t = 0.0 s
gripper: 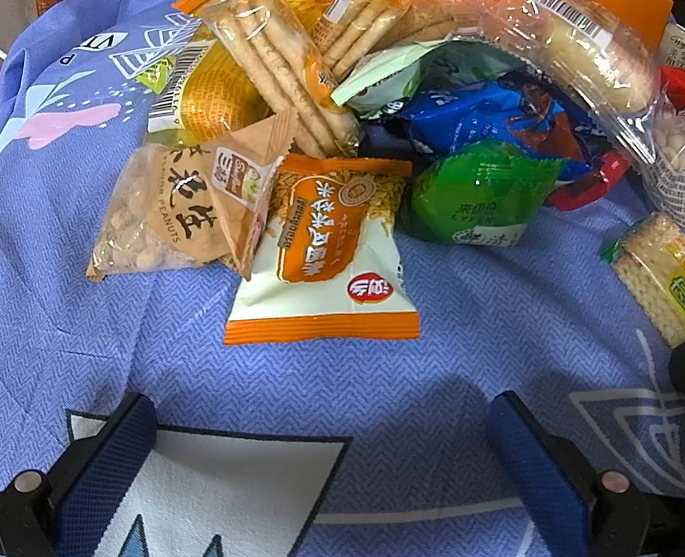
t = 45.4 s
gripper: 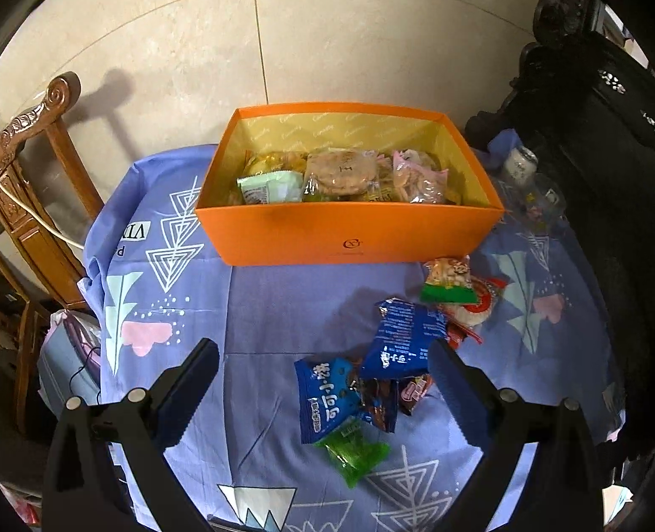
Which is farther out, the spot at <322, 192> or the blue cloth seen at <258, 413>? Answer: The spot at <322, 192>.
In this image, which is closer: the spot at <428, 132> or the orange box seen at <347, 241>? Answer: The orange box seen at <347, 241>.
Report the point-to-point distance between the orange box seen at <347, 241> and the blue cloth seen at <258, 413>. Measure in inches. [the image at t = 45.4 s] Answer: Approx. 8.4 in.
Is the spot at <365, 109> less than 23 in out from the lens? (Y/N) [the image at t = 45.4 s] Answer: Y.
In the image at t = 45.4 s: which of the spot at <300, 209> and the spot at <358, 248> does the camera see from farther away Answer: The spot at <358, 248>.
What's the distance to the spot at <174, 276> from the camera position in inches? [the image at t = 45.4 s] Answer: Approx. 12.5 in.
